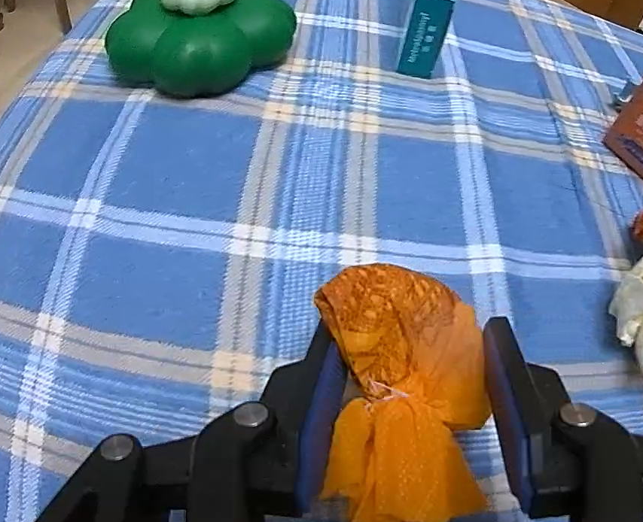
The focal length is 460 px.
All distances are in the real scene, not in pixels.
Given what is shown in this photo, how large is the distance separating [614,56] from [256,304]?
310 mm

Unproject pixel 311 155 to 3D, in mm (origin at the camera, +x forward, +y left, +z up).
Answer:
(186, 5, 43)

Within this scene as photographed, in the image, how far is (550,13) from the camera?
286 mm

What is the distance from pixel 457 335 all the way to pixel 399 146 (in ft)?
0.346

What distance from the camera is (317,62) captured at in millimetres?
218

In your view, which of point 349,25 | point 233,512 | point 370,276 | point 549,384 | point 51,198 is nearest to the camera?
point 233,512

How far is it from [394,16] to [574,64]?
12.4 cm

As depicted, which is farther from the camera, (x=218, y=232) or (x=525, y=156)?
(x=525, y=156)

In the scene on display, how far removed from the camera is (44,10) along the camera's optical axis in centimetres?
117.5

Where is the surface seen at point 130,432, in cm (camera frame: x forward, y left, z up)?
(12.6, 6.0, -5.2)

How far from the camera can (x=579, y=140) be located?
0.685 ft

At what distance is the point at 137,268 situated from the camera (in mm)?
153

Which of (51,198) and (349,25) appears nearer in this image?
(51,198)

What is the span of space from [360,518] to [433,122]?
0.170 meters

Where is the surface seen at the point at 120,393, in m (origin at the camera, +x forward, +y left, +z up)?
(0.132, 0.064, -0.042)

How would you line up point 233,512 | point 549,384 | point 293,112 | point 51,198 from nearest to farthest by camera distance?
point 233,512, point 549,384, point 51,198, point 293,112

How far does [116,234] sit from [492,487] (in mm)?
151

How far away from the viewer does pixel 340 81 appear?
8.34 inches

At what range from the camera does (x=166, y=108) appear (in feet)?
0.628

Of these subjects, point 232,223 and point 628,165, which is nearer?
point 232,223

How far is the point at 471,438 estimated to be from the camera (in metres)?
0.132

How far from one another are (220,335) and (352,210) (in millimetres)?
68

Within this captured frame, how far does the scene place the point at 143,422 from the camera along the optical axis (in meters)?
0.128
